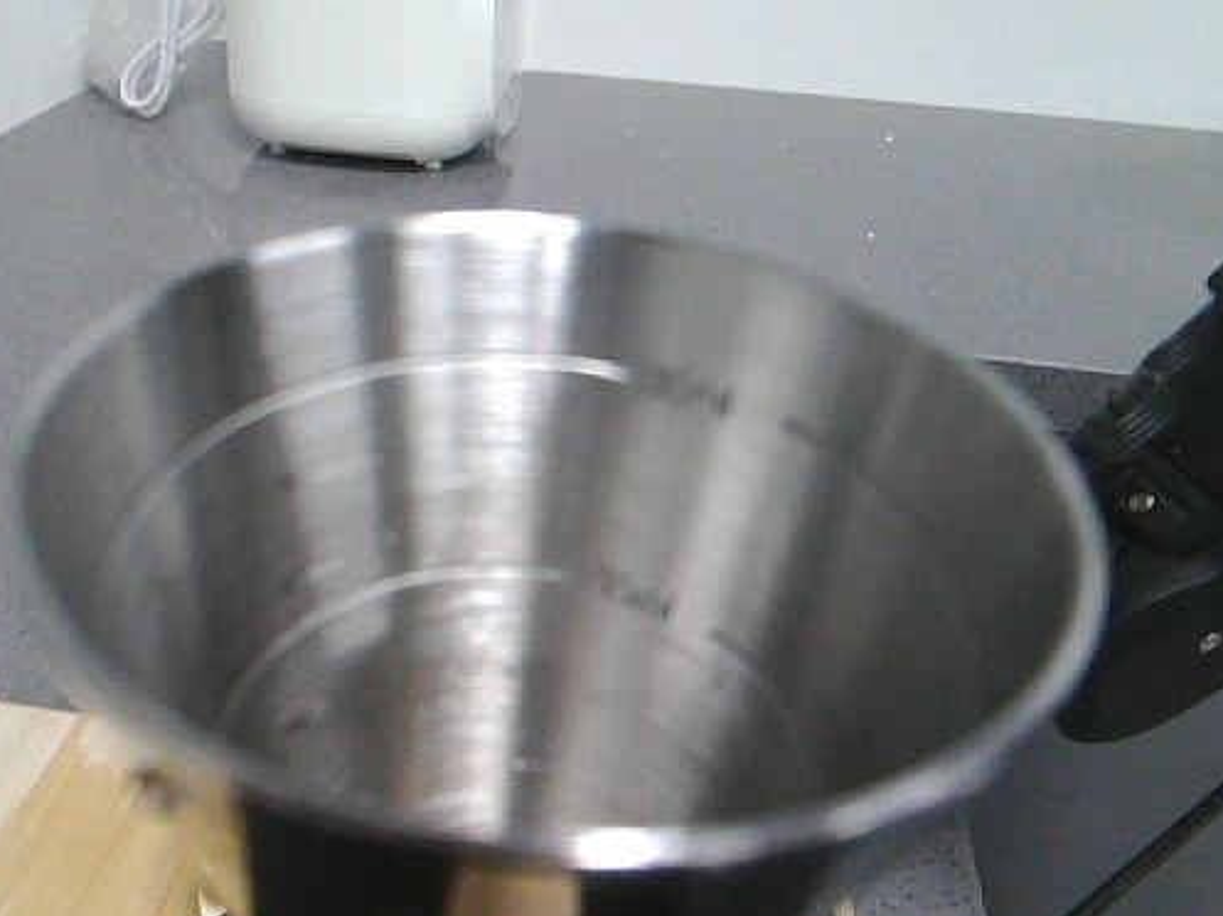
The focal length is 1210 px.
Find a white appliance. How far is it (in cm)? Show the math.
Pixel: (372, 72)
Opposite edges: (230, 84), (515, 84)
Size in pixels = 515 - 230 = 285 px
True size ≈ 21.7 cm
Depth = focal length * true size / size in pixels = 1210 * 21.7 / 285 = 92.1 cm
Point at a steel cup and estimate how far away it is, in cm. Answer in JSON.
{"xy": [557, 567], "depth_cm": 12.0}
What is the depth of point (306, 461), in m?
0.11
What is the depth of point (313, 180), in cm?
88.2
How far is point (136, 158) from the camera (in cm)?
89.9
